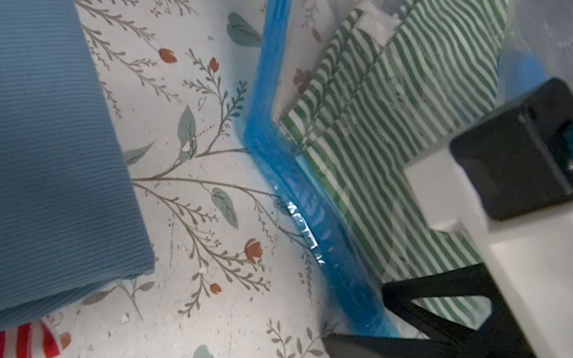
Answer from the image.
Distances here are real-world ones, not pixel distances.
The direct distance between the spot at x=355, y=294 and the spot at x=64, y=280 works out to 17.2 cm.
The direct distance between the spot at x=120, y=233 and the spot at x=47, y=233 works out to 2.4 cm.
The direct distance between the spot at x=242, y=181 and the spot at x=100, y=70 works out to 8.8 cm.
